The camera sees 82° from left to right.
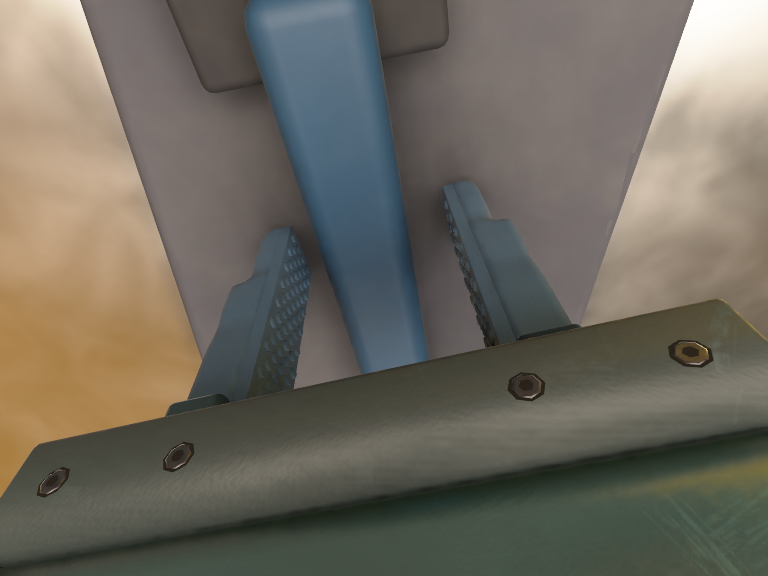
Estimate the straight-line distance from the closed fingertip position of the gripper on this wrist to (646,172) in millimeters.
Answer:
98

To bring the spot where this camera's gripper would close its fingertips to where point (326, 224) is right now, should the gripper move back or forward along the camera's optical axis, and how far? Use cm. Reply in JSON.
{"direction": "back", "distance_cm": 2.8}

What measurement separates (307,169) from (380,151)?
0.019 meters

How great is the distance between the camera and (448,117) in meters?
0.130

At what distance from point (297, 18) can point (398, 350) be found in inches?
4.16

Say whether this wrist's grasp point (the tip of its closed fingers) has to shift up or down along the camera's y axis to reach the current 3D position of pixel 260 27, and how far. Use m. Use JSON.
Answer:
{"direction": "up", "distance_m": 0.034}

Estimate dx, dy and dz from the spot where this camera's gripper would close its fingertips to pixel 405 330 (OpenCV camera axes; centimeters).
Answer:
(1.1, 3.4, 0.1)

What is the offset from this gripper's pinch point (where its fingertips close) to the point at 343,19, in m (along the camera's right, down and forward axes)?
(-0.005, -0.035, -0.061)

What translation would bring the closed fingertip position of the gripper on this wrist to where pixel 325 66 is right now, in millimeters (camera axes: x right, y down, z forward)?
(-9, -29, -55)

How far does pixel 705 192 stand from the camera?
16.1cm

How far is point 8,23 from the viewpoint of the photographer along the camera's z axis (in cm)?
12.2

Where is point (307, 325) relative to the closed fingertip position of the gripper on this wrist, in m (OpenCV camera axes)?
(-0.026, 0.034, 0.024)

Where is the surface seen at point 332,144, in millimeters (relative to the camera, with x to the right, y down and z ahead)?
(-12, -35, 108)

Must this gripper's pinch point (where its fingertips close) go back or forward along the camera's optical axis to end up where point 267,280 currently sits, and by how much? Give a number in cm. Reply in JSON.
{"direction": "back", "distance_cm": 2.7}

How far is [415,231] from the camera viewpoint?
152 mm

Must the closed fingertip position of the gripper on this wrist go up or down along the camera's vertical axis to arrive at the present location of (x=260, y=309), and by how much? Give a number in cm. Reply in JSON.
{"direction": "down", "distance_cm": 2.5}

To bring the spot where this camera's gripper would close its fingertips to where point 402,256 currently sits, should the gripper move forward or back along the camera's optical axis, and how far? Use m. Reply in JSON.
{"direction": "back", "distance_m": 0.019}

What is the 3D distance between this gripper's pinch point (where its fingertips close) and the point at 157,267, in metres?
0.086

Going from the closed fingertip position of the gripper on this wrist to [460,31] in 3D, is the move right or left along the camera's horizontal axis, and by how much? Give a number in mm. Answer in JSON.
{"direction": "right", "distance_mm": 24}

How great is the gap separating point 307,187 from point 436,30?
0.048m
